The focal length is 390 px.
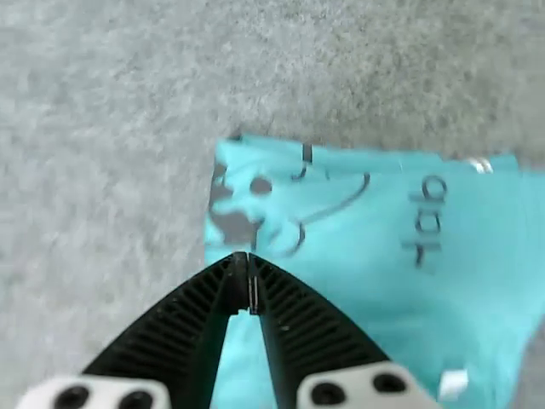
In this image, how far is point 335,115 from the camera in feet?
0.619

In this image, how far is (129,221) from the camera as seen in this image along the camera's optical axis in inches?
7.77

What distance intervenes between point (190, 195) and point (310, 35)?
0.095 m

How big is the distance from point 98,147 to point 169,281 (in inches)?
3.03

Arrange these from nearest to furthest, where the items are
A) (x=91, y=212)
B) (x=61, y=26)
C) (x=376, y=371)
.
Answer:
1. (x=376, y=371)
2. (x=61, y=26)
3. (x=91, y=212)

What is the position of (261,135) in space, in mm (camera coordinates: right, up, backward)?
(-1, 32, -190)

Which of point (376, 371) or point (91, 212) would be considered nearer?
point (376, 371)

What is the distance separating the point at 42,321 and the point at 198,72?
155 millimetres

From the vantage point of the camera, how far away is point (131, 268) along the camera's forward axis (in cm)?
20.4

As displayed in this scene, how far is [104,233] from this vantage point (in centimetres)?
19.8

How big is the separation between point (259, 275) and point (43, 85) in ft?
0.459

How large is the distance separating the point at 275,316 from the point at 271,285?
15 millimetres

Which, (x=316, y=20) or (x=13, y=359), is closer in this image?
(x=316, y=20)

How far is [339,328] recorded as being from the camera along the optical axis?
93 mm

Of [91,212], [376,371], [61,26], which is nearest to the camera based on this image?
[376,371]

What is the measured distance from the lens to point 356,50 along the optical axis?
182 millimetres

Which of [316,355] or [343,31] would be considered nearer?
[316,355]

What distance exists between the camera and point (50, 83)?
179 millimetres

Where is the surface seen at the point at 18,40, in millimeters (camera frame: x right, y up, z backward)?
(-109, 72, -174)

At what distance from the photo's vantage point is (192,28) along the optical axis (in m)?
0.176

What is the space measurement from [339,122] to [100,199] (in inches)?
4.90

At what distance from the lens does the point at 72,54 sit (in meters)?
0.176

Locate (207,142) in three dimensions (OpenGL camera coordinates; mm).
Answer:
(-27, 28, -189)
